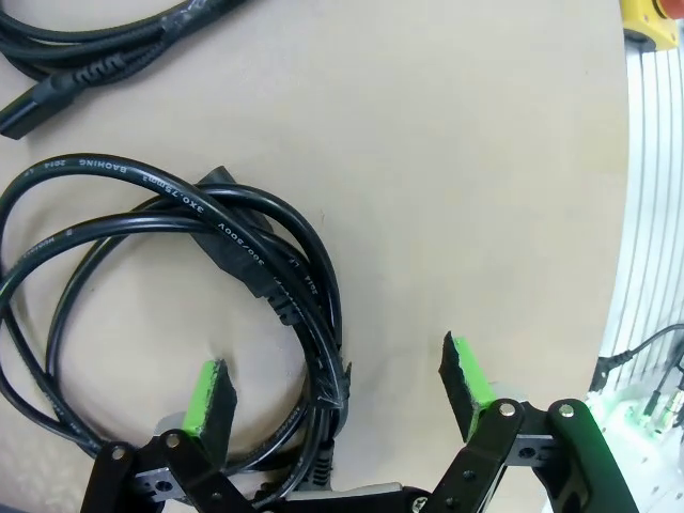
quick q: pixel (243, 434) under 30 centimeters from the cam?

Yes.

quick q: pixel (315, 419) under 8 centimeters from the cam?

No.

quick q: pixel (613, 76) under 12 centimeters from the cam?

No.

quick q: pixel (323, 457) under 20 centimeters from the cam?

Yes.

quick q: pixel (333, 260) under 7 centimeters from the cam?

No.

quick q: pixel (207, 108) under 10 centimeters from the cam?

No.

